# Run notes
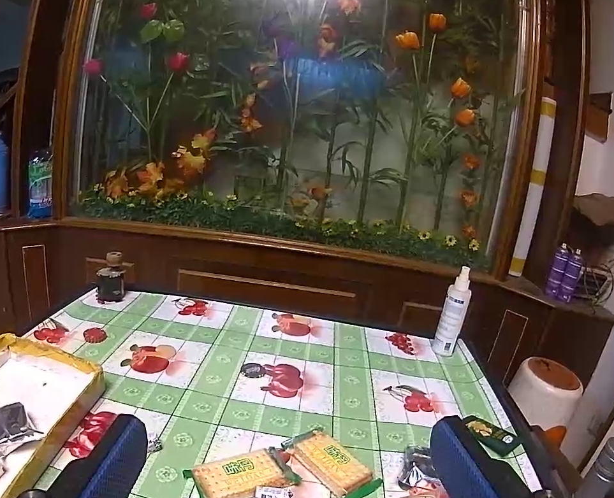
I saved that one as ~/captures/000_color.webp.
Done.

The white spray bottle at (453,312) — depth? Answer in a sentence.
The photo places the white spray bottle at (453,312) at a depth of 68.8 cm.
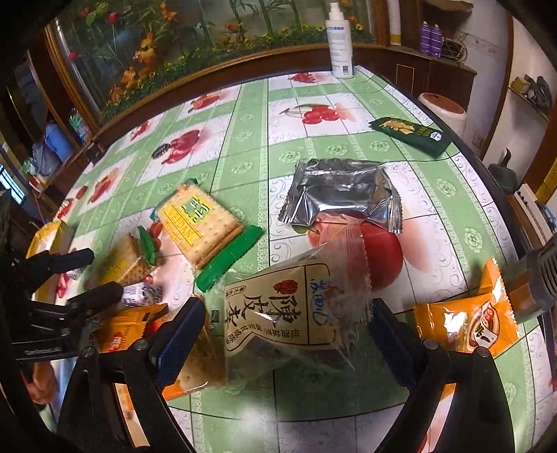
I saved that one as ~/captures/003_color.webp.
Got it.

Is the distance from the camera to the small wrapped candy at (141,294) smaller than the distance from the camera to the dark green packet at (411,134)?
yes
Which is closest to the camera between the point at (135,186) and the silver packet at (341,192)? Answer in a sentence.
In this photo, of the point at (135,186) and the silver packet at (341,192), the one closer to the camera is the silver packet at (341,192).
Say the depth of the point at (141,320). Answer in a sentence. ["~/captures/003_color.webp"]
The camera's distance to the point at (141,320) comes out to 11.3 cm.
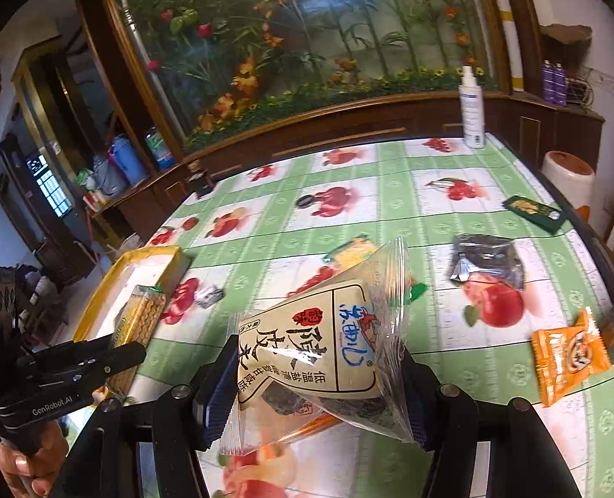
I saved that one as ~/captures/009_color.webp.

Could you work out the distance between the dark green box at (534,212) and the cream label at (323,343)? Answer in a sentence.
The distance from the dark green box at (534,212) to the cream label at (323,343) is 34.8 cm.
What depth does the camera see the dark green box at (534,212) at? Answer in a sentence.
Along the camera's viewing axis, the dark green box at (534,212) is 25.0 cm out.
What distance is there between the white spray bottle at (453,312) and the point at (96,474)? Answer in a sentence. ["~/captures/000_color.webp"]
The distance of the white spray bottle at (453,312) from the point at (96,474) is about 69.9 cm.
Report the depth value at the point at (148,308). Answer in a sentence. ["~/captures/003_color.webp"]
The photo places the point at (148,308) at a depth of 13.4 cm.
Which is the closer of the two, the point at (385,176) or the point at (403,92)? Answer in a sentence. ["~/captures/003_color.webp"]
Looking at the point at (385,176) and the point at (403,92), the camera sits closer to the point at (385,176).
